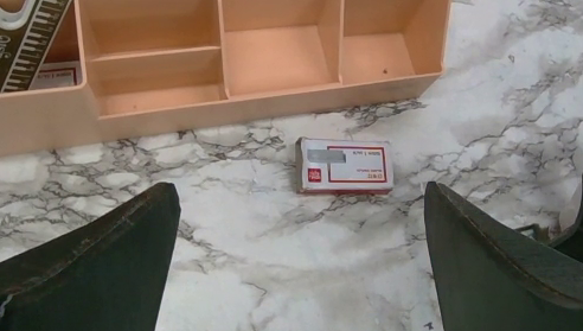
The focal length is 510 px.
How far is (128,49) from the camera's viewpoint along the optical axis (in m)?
0.35

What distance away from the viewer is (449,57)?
0.43 metres

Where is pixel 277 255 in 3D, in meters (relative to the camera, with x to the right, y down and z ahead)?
(-0.009, 0.061, 0.357)

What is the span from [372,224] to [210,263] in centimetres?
11.8

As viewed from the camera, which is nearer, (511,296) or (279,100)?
(511,296)

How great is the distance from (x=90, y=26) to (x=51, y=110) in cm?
5.7

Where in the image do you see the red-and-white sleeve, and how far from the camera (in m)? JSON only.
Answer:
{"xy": [345, 165], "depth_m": 0.366}

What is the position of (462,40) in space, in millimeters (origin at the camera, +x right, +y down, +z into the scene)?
(151, -110, 437)

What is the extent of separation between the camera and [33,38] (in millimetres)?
291

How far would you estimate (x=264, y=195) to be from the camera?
0.37 m

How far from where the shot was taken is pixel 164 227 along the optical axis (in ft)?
0.45

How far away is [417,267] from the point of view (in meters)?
0.37

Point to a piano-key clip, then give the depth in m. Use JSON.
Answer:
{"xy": [19, 29], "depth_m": 0.282}

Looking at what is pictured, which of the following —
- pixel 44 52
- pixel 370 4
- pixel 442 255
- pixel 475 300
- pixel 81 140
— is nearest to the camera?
pixel 475 300

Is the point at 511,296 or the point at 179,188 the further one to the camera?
the point at 179,188

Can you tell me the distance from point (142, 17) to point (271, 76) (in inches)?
3.81

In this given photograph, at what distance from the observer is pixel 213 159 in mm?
368

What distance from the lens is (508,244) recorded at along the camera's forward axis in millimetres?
95

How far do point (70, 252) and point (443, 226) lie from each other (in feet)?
0.27
